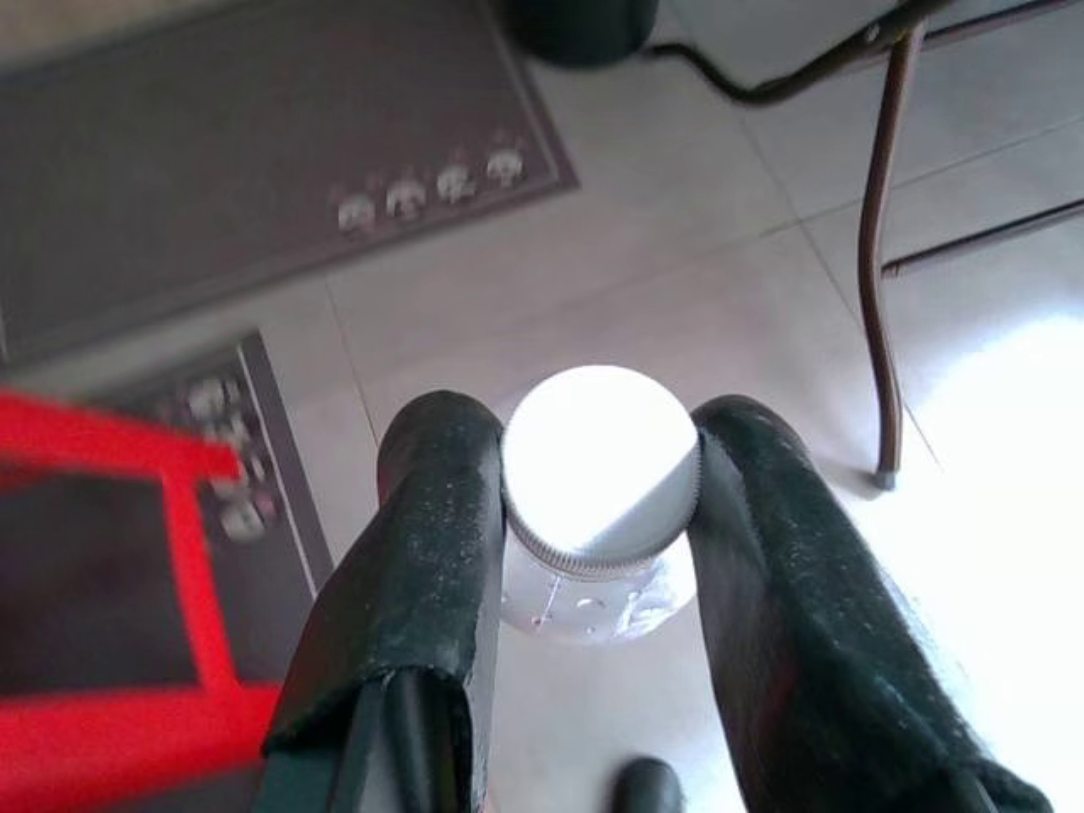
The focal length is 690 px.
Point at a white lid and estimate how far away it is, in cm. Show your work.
Pixel: (600, 453)
Edge pixels: (600, 366), (600, 576)
Span in the image = 576 − 366 = 210 px
Physical span ≈ 3.0 cm
Distance = focal length × physical span ÷ span in the image = 690 × 3.0 ÷ 210 = 9.9 cm
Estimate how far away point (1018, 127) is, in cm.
88.6
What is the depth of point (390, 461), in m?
0.089
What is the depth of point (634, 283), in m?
0.836
